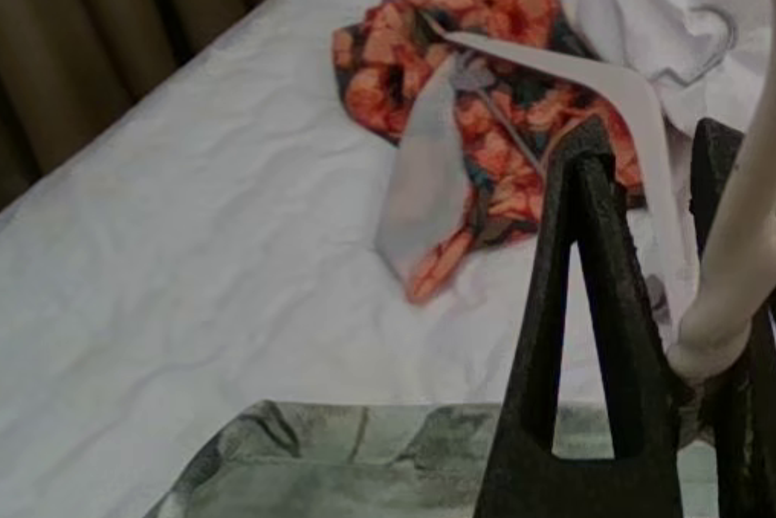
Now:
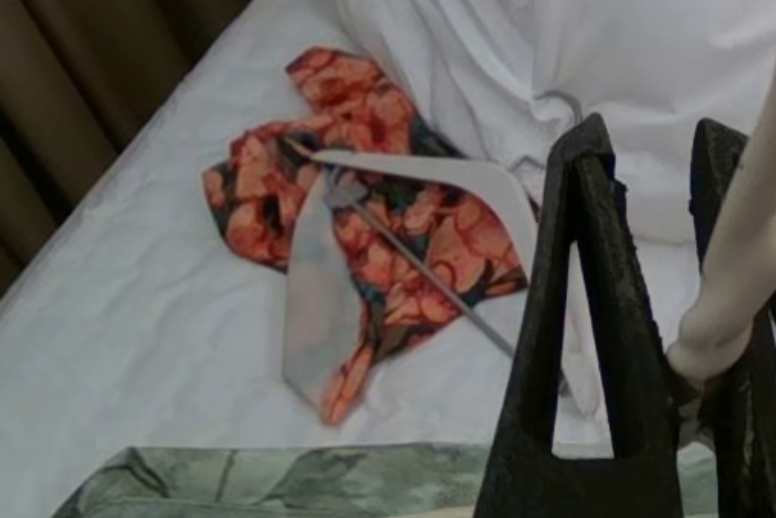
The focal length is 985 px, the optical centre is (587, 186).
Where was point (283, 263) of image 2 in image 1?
[396, 135]
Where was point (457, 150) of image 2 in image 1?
[596, 52]
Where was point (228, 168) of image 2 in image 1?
[360, 31]
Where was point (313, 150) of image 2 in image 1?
[448, 30]
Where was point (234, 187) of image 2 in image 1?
[362, 50]
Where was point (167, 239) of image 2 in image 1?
[286, 91]
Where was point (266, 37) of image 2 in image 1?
out of view
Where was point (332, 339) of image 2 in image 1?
[432, 217]
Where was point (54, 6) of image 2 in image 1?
out of view
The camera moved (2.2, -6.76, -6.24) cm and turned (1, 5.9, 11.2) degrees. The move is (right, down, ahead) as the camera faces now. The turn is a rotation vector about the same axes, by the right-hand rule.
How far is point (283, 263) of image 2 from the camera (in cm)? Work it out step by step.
Same point in image 1: (396, 135)
Lens distortion: small
Corrected for the turn = (396, 135) rotated by (-1, -5.9, -11.2) degrees = (284, 200)
Shift in y = 200 - 263 = -63 px
Pixels from centre = 200 - 186 = 14 px
Depth = (focal length * move down - pixels from centre * move ahead) / shift = (985 * (-6.76) - 14 * (-6.24)) / (-63) = (-6658.6 - (-87.36)) / (-63) = -6571.24 / (-63) = 104.3 cm
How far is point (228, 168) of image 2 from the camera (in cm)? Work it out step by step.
Same point in image 1: (360, 31)
Lens distortion: small
Corrected for the turn = (360, 31) rotated by (-1, -5.9, -11.2) degrees = (226, 102)
Shift in y = 102 - 168 = -66 px
Pixels from centre = 102 - 186 = -84 px
Depth = (focal length * move down - pixels from centre * move ahead) / shift = (985 * (-6.76) - (-84) * (-6.24)) / (-66) = (-6658.6 - 524.16) / (-66) = -7182.76 / (-66) = 108.8 cm
